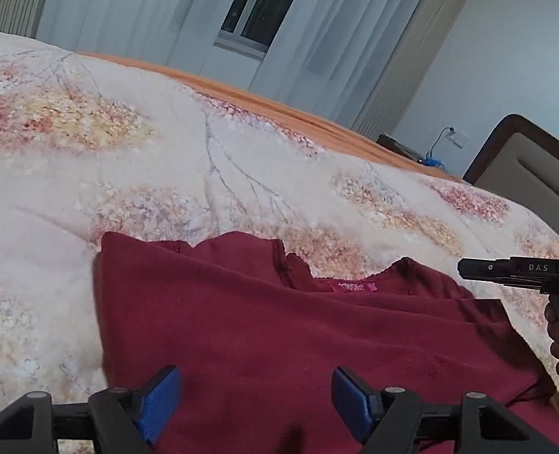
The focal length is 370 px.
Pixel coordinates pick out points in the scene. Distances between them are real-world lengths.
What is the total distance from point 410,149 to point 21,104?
7.951 ft

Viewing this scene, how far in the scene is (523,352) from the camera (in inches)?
13.14

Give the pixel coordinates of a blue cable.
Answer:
(433, 162)

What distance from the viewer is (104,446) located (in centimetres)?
6.1

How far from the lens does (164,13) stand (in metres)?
1.920

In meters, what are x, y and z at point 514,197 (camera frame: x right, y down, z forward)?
(1.218, -0.199, 1.662)

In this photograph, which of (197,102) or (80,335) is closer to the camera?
(80,335)

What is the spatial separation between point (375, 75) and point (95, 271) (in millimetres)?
2759

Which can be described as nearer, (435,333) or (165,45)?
(435,333)

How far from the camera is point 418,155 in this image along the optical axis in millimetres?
2335

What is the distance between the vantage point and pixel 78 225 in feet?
0.671

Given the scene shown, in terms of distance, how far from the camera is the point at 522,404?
0.279 meters

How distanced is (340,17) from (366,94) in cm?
62.3

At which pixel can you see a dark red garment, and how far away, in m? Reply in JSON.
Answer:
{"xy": [277, 337], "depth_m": 0.209}

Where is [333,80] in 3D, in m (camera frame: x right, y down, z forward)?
(0.388, -1.063, 2.518)

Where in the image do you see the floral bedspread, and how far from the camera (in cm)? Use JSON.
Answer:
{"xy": [3, 187], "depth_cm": 19.2}

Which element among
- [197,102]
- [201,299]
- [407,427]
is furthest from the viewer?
[197,102]

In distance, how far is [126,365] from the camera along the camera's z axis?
149mm

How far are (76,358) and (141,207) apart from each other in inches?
5.11

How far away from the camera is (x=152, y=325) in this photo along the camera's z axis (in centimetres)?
17.1
